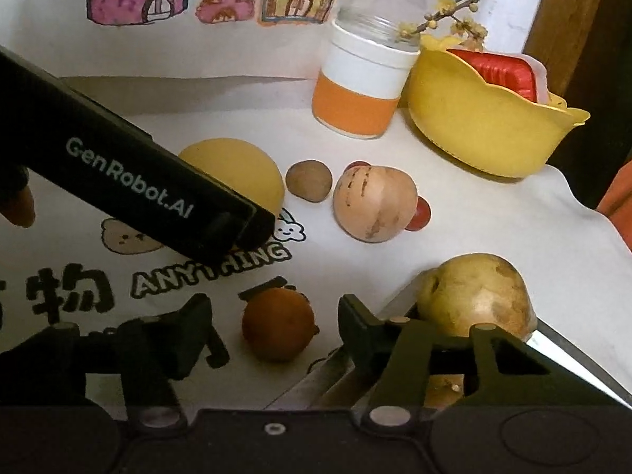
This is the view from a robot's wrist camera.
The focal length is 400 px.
[request] From the wrist camera view, can you tell which is longer in reality, the small orange at 277,322 or the jar?
[reply] jar
[request] The yellow bowl at 491,129 is where the small orange at 277,322 has to end up. Which way does it move, left or right?
[reply] right
[request] In terms of the image's left and right, which way does the jar go to reach the yellow bowl at 491,129?
[reply] right
[request] compared to the yellow bowl at 491,129, is the small orange at 277,322 closer to or farther from the camera?
[reply] closer
